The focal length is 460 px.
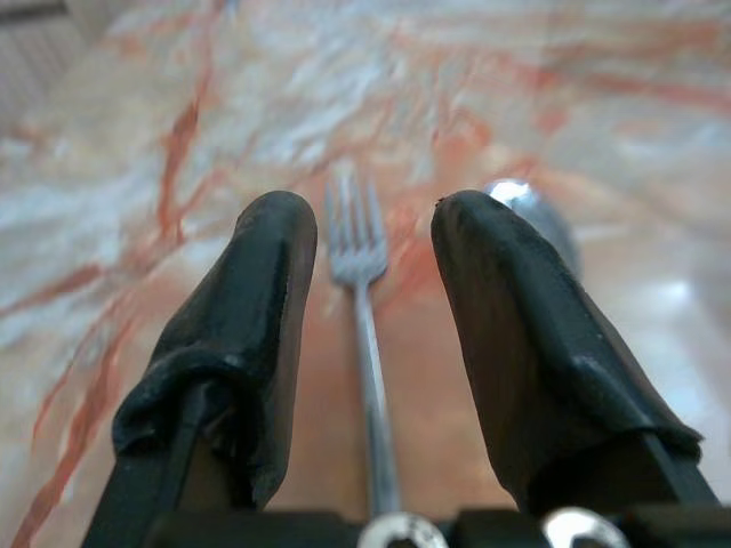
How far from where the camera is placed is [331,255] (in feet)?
0.631

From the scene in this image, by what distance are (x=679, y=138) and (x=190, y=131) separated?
26.4 centimetres

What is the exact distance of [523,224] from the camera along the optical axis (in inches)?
3.05

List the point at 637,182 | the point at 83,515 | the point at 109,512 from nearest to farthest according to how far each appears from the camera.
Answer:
the point at 109,512 → the point at 83,515 → the point at 637,182

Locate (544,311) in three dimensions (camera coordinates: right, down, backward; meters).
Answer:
(0.023, 0.006, -0.061)

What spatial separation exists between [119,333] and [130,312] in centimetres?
1.1

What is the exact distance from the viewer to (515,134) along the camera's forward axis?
0.240 meters

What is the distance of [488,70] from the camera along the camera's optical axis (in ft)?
0.960

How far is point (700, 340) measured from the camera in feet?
0.478

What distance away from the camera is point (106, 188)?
0.817ft

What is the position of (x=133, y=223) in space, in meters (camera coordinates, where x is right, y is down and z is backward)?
(-0.114, -0.022, -0.227)

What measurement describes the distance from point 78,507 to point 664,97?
0.312m

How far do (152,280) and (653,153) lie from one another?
232 mm

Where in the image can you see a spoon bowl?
[530, 217]

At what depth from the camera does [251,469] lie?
0.213 ft

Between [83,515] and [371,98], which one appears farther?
[371,98]

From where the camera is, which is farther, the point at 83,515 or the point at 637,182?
the point at 637,182

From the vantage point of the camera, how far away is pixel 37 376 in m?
0.171
